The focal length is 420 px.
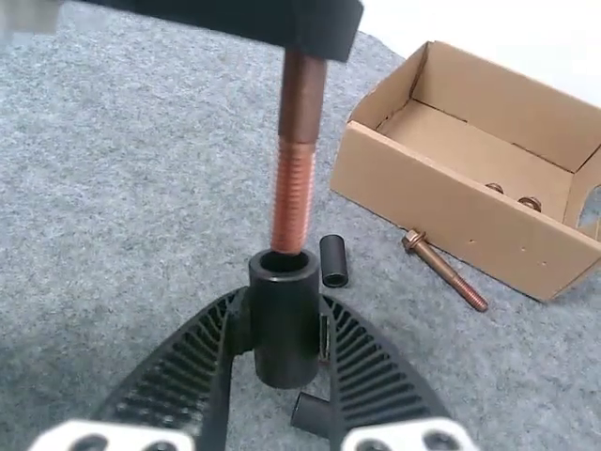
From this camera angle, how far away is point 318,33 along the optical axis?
0.300 feet

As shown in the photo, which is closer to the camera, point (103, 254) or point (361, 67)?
point (103, 254)

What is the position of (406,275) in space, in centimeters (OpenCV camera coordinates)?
(7.1, 3.7, 30.9)

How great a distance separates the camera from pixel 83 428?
7.1cm

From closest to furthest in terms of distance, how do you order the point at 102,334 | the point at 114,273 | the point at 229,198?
the point at 102,334 → the point at 114,273 → the point at 229,198

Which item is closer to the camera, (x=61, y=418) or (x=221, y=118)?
(x=61, y=418)

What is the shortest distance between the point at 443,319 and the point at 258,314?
8.24 inches

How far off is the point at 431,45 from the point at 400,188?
0.621ft

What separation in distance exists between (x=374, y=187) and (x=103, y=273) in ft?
0.650

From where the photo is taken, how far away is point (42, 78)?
1.248 ft

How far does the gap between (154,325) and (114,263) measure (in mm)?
53

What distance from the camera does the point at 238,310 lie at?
0.371 feet

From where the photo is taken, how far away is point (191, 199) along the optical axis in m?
0.320

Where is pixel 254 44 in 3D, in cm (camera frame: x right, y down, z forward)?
(-6.1, -20.5, 48.1)

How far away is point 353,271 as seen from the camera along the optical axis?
30.4cm

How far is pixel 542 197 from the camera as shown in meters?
0.391

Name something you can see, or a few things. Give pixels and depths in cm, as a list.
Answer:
- spare sleeve (335, 260): 28.6 cm
- bolt (293, 188): 10.8 cm

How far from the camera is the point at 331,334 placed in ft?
0.358
